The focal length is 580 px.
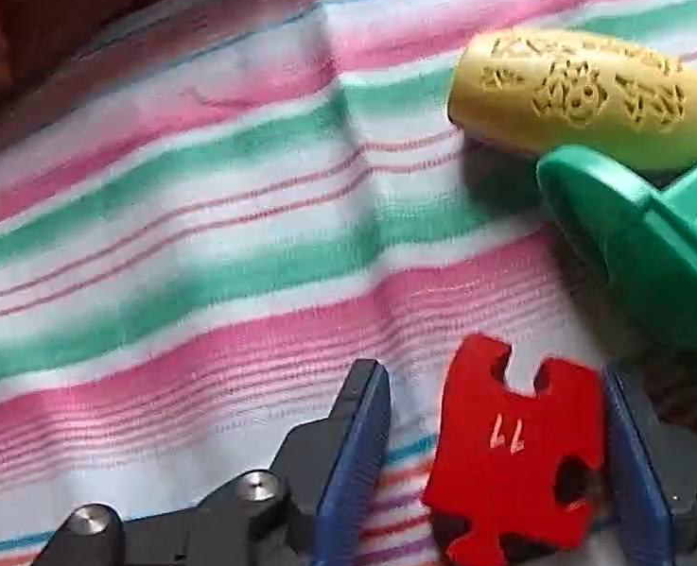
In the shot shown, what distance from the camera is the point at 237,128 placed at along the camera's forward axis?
6.91 inches

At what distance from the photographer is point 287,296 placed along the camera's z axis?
0.477 feet

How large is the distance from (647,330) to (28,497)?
16.4 centimetres

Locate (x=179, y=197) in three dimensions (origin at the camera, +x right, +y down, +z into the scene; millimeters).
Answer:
(-51, -24, 168)

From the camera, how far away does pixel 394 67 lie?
0.17m

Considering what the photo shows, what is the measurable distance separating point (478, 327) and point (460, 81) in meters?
0.06

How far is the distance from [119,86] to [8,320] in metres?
0.10

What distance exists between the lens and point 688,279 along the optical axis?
0.307ft

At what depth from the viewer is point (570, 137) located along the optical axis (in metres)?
0.12

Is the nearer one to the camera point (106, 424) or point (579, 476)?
point (579, 476)

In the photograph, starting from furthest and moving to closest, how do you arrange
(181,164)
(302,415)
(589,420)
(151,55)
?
1. (151,55)
2. (181,164)
3. (302,415)
4. (589,420)

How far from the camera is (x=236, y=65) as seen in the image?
18.9cm

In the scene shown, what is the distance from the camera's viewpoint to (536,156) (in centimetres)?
13.4

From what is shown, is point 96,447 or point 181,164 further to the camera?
point 181,164

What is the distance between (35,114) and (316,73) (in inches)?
4.87

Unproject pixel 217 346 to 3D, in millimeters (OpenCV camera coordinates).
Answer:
(-33, 16, 143)

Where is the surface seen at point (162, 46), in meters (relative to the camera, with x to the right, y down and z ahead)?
(-0.076, -0.087, 0.205)

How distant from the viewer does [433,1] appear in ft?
0.60

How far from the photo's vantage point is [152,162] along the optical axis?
0.582 ft

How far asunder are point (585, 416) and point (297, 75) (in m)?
0.14

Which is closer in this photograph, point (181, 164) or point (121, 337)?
point (121, 337)

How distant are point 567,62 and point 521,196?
36 mm

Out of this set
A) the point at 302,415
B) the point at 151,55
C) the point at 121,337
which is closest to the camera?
the point at 302,415
